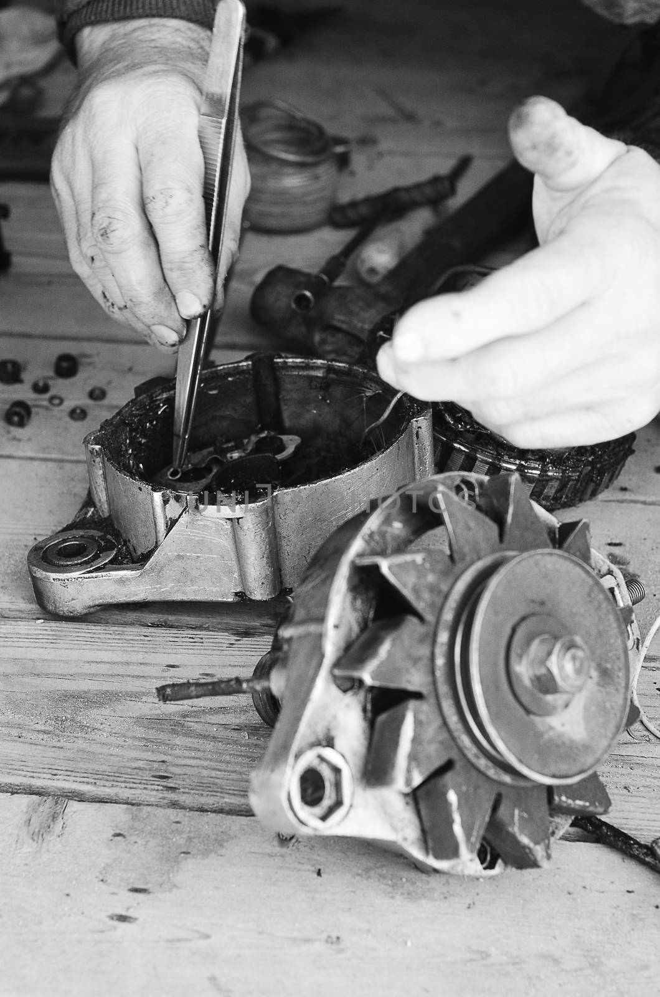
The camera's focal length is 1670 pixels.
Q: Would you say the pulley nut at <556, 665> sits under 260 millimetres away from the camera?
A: No
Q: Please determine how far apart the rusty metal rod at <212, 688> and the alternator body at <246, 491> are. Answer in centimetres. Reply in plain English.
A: The vector from the rusty metal rod at <212, 688> to the alternator body at <246, 491> has a length of 13 centimetres.
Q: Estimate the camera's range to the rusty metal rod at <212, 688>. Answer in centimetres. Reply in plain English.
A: Relative to the camera, the rusty metal rod at <212, 688> sits at a depth of 57 centimetres.
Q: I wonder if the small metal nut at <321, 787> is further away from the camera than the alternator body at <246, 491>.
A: No
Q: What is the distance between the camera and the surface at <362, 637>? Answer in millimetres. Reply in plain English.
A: The camera is separated from the surface at <362, 637> by 531 millimetres.
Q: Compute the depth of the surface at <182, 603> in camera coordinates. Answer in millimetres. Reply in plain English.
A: From the lens, the surface at <182, 603> is about 720 millimetres away.
